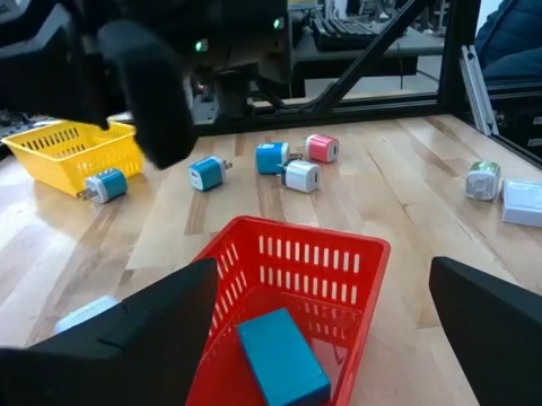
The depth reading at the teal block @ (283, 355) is 208 millimeters.
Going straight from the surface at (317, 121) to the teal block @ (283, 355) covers 452 millimeters.
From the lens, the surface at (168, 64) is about 157 millimeters away.
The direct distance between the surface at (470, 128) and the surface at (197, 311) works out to 570 millimeters.
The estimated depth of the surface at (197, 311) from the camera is 90 millimeters.
